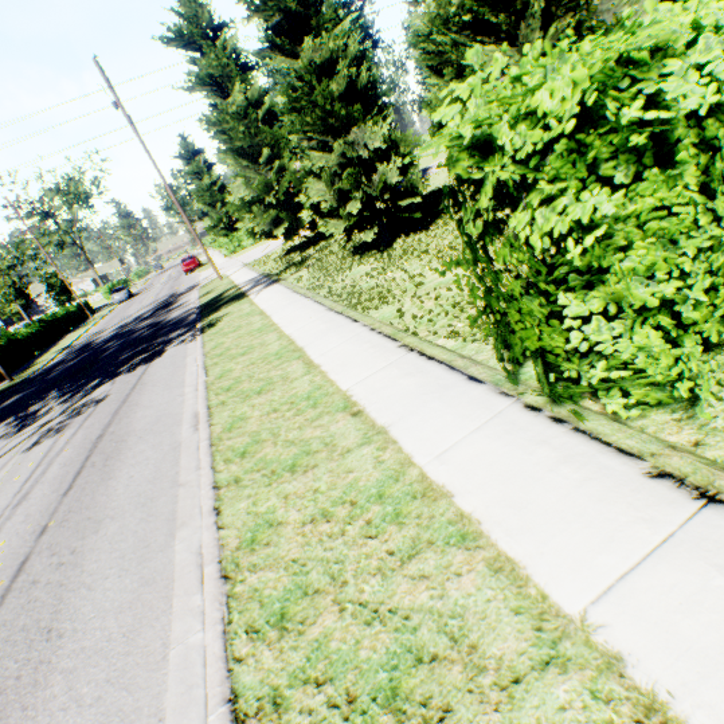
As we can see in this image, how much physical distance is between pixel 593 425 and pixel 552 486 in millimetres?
710

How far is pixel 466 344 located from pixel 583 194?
11.4 ft

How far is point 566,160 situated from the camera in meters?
2.43

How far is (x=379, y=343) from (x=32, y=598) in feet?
17.1

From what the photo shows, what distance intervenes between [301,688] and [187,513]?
118 inches

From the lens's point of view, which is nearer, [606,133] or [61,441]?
[606,133]

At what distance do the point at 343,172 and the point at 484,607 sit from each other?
41.7 ft

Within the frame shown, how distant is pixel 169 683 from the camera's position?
10.9 ft

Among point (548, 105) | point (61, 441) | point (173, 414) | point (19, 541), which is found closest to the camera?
point (548, 105)

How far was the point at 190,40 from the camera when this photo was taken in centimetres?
1810

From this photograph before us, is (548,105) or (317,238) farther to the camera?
(317,238)

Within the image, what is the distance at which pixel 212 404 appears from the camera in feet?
25.2

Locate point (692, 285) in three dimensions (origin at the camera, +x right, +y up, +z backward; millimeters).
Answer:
(2427, 568, -3020)

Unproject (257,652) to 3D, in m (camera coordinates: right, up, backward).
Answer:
(-0.70, -1.96, -3.08)

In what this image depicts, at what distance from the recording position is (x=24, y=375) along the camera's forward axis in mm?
23765

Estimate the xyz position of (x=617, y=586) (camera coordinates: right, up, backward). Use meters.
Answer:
(1.43, -1.24, -2.42)

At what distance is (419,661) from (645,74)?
143 inches

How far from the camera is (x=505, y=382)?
451 cm

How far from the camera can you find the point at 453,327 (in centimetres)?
651

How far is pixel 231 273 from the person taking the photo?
2671 cm

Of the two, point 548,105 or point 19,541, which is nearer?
point 548,105

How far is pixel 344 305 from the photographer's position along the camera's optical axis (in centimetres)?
999

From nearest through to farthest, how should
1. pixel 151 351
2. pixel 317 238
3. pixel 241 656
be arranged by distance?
pixel 241 656
pixel 151 351
pixel 317 238
